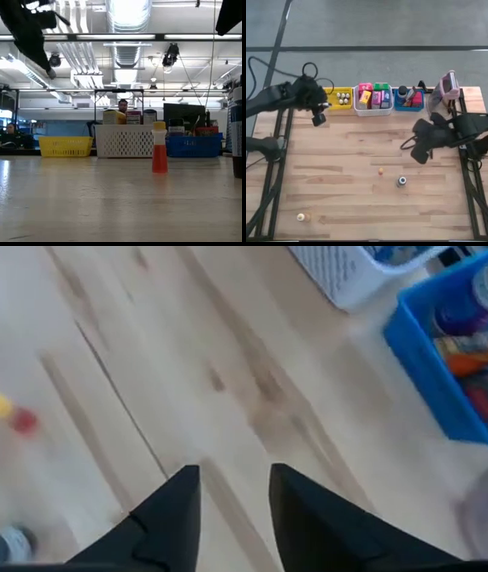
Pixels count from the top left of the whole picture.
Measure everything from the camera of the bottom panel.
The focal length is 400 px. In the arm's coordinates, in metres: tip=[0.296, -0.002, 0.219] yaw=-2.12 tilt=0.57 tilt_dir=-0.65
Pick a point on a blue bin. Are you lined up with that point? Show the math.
Blue bin: pixel (482, 384)
Where the gripper would land: (201, 495)
Offset right in the picture ≈ 0.224 m
Offset up in the picture ≈ 0.086 m
Picture right, in the arm's axes = (cos(yaw), sin(yaw)) = (cos(-2.12), sin(-2.12)) = (-0.522, -0.853)
Picture up, in the arm's axes = (-sin(yaw), cos(yaw)) = (0.853, -0.522)
Move = offset right × picture right + offset up × picture up = 0.224 × (-0.522, -0.853) + 0.086 × (0.853, -0.522) = (-0.044, -0.236) m
Target = tip + move = (0.296, -0.002) + (-0.044, -0.236) = (0.252, -0.238) m
Distance to move = √((-0.044)² + (-0.236)²) = 0.240 m
Lined up (within 0.02 m)? 0.240 ≥ 0.02, so no
